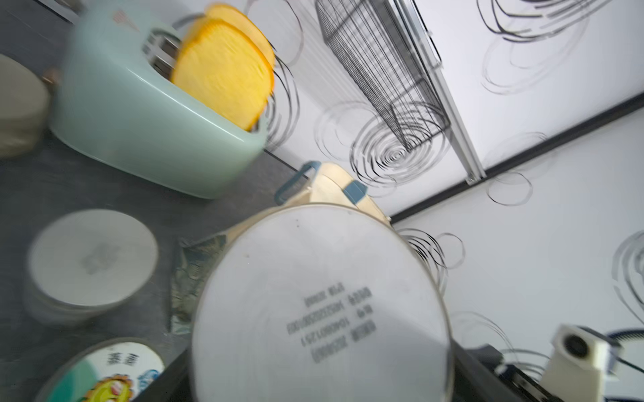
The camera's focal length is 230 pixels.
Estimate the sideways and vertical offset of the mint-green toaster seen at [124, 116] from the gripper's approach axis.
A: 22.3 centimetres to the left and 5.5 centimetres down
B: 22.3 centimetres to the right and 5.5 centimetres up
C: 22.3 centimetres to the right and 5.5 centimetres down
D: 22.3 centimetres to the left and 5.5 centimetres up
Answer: D
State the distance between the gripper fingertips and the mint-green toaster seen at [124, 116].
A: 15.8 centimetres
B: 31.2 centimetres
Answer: B
